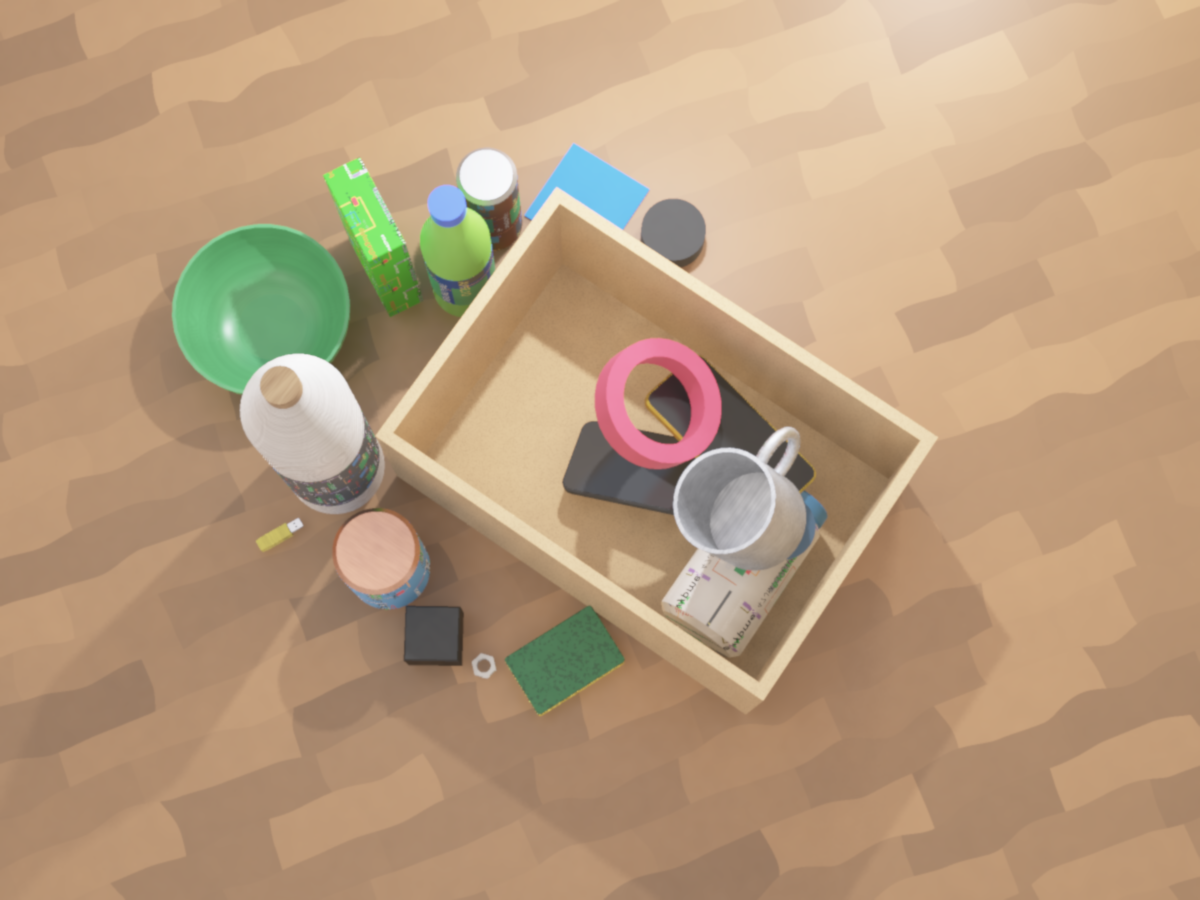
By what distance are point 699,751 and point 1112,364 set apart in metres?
0.521

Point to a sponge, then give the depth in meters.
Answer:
[564,660], 1.624 meters

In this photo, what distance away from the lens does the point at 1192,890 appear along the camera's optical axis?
1.612 metres

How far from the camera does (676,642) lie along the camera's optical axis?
1.488 metres

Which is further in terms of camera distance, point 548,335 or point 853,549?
point 548,335

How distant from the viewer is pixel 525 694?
1622 millimetres

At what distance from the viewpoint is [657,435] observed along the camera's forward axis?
65.10 inches

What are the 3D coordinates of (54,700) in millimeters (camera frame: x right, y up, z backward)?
(-482, -222, -1640)

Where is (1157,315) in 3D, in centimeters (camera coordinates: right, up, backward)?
(51.6, 12.4, -171.7)

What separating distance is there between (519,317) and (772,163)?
0.930 ft

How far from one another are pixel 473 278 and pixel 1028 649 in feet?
1.942

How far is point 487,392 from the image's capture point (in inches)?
66.78

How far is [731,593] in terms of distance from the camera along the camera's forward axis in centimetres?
157.7

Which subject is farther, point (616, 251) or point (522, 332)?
point (522, 332)

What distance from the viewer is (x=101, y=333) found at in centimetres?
170.9

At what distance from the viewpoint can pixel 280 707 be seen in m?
1.640

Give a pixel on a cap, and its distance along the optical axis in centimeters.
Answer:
(674, 231), 170.4 centimeters

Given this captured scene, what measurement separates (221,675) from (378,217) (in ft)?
1.418

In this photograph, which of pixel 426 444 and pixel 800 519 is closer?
pixel 800 519
